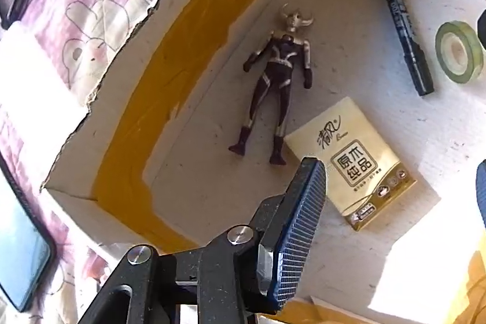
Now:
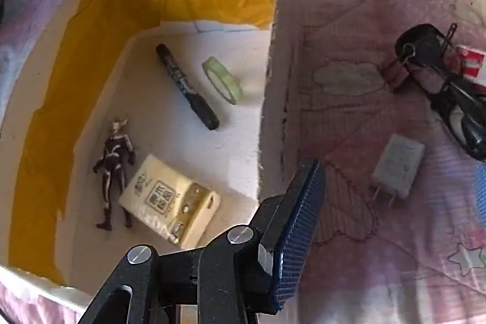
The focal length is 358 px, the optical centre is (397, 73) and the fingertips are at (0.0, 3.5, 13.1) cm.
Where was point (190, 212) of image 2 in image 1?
[386, 196]
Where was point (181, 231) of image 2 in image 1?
[368, 215]
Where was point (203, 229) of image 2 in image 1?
[386, 219]
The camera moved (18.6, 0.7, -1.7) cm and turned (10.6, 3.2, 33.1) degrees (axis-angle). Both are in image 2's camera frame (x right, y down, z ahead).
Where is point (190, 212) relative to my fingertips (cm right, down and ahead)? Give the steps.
Match in image 1: (386, 196)
Lens distortion: too large to triangulate
Depth ~ 21.3 cm
Right of the camera ~ -14.9 cm
Down from the camera ~ 10.0 cm
From the fingertips = (right, down, depth) - fingertips = (-14.9, 10.0, 21.3) - (0.0, 3.5, 13.1) = (-14.9, 6.5, 8.2) cm
If I closed now, would that point be between the fingertips? no
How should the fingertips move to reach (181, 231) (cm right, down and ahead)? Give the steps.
Match in image 1: (368, 215)
Lens distortion: too large to triangulate
Depth ~ 20.3 cm
Right of the camera ~ -15.4 cm
Down from the camera ~ 11.3 cm
From the fingertips = (right, down, depth) - fingertips = (-15.4, 11.3, 20.3) - (0.0, 3.5, 13.1) = (-15.4, 7.8, 7.2) cm
If I closed now, would that point be between the fingertips? no
